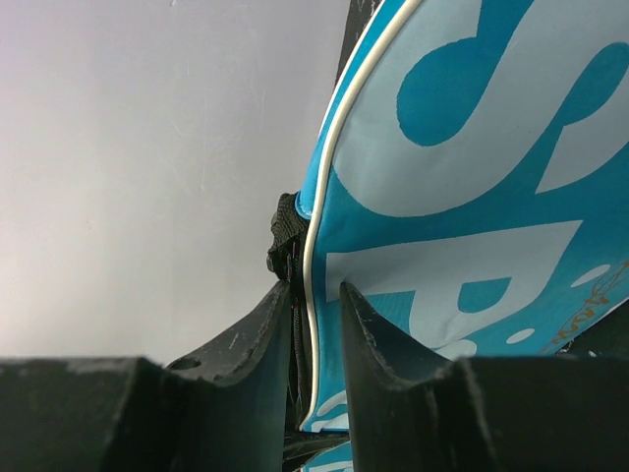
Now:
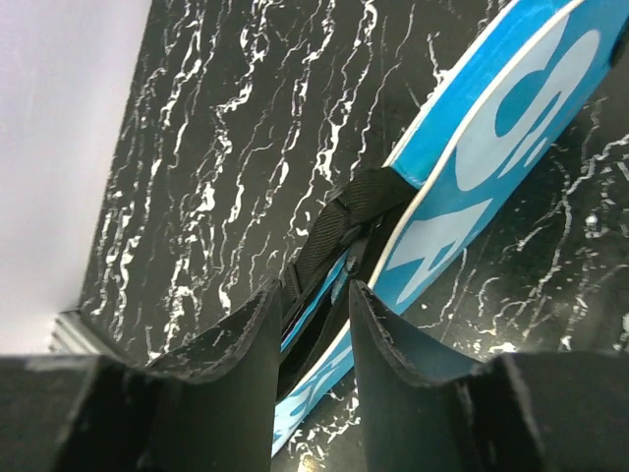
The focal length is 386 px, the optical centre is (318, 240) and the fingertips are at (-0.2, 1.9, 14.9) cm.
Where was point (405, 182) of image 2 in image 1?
[296, 212]
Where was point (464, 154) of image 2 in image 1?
[357, 174]
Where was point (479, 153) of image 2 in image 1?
[393, 170]
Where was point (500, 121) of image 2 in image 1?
[413, 125]
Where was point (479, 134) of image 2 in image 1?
[371, 143]
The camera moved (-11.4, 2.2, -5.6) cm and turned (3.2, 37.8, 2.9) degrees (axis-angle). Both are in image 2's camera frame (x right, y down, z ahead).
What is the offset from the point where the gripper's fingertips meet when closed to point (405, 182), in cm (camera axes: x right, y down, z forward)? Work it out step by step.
In image 1: (296, 212)
Lens distortion: small
Corrected for the turn = (296, 212) rotated by (-3.2, -37.8, -2.9) degrees = (-19, 239)
Disparity in x = -19 - 405 = -424 px
Pixels from centre = -19 - 318 = -337 px
Depth = (focal length * move right - pixels from centre * move ahead) / disparity = (386 * (-11.4) - (-337) * (-5.6)) / (-424) = (-4400.4 - 1887.2) / (-424) = -6287.6 / (-424) = 14.8 cm
Right of the camera = (x - centre x) * depth / focal length = (405 - 318) * 14.8 / 386 = 3.3 cm
Down from the camera = (y - centre y) * depth / focal length = (182 - 240) * 14.8 / 386 = -2.2 cm
From the fingertips = (right, down, depth) - fingertips = (3.3, -2.2, 14.8) - (-0.2, 1.9, 14.9) = (3.5, -4.1, -0.1) cm
Would the fingertips close on that exact spot? no
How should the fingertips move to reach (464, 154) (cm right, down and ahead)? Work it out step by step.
In image 1: (357, 174)
Lens distortion: small
Corrected for the turn = (357, 174) rotated by (-3.2, -37.8, -2.9) degrees = (74, 192)
Disparity in x = 74 - 464 = -390 px
Pixels from centre = 74 - 318 = -244 px
Depth = (focal length * move right - pixels from centre * move ahead) / disparity = (386 * (-11.4) - (-244) * (-5.6)) / (-390) = (-4400.4 - 1366.4) / (-390) = -5766.8 / (-390) = 14.8 cm
Right of the camera = (x - centre x) * depth / focal length = (464 - 318) * 14.8 / 386 = 5.6 cm
Down from the camera = (y - centre y) * depth / focal length = (154 - 240) * 14.8 / 386 = -3.3 cm
From the fingertips = (right, down, depth) - fingertips = (5.6, -3.3, 14.8) - (-0.2, 1.9, 14.9) = (5.8, -5.2, -0.1) cm
Would the fingertips close on that exact spot? no
